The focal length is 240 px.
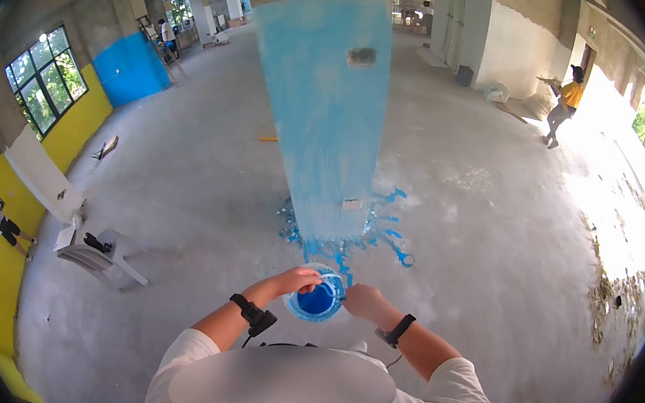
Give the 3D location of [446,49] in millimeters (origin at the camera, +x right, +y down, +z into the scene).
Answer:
(2702, -3210, 3779)

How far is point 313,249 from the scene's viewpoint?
5.802ft

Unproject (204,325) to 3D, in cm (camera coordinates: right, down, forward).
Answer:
(-22.6, 24.4, 37.5)

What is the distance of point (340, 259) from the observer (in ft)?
5.576

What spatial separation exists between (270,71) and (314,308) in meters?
0.857

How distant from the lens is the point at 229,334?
39.2cm

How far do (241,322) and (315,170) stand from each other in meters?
0.912

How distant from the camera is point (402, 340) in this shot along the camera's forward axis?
41.4 centimetres

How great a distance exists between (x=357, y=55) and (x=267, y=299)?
2.732 ft

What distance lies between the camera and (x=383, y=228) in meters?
1.846

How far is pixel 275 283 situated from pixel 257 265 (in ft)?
4.385

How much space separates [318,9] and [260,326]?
3.053 ft

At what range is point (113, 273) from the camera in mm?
1322

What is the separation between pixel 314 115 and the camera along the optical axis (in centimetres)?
94.8

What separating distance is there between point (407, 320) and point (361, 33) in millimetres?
874

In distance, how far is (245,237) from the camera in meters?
1.866

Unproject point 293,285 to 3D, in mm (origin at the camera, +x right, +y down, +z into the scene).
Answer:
(-61, 181, 485)

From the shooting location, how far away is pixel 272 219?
6.338 feet
